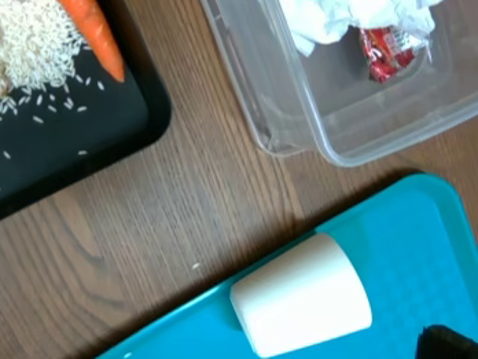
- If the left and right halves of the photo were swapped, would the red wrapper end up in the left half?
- yes
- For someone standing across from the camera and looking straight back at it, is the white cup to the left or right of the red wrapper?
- right
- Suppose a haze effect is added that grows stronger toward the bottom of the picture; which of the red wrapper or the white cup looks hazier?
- the white cup
